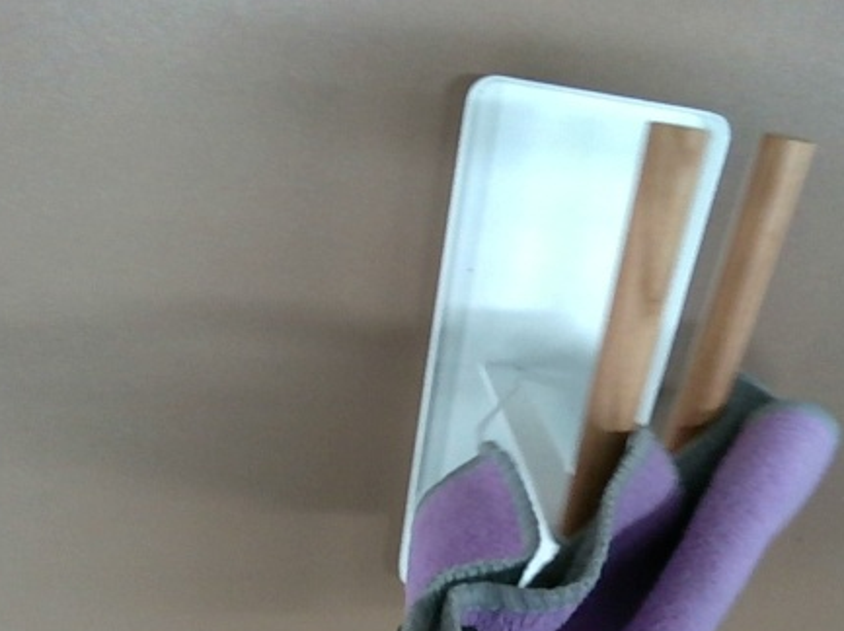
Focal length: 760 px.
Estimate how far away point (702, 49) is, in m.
0.292
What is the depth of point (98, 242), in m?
0.293
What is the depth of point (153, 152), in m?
0.282
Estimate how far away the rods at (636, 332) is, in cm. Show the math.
Actual size ≈ 1.3 cm
Edge pixels: (608, 326), (657, 337)
Size in pixels = √((657 − 608)² + (337 − 326)²) = 50 px
Depth = focal length × actual size ÷ size in pixels = 760 × 1.3 ÷ 50 = 19.8 cm
